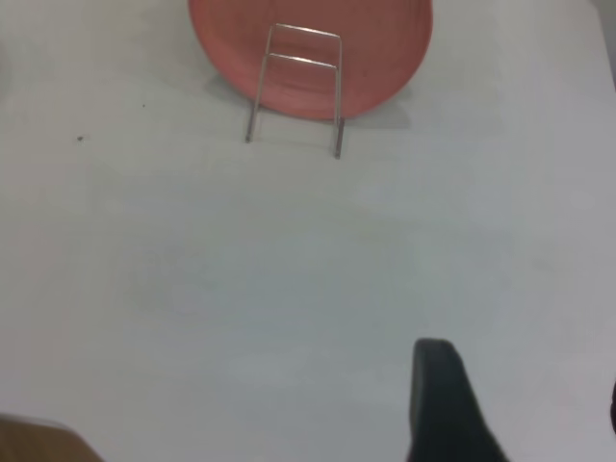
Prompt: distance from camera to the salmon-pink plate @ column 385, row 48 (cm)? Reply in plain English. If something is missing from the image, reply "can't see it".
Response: Roughly 52.6 centimeters from the viewpoint.

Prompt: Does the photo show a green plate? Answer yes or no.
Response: No

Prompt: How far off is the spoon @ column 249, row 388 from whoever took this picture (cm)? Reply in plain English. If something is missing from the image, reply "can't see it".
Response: can't see it

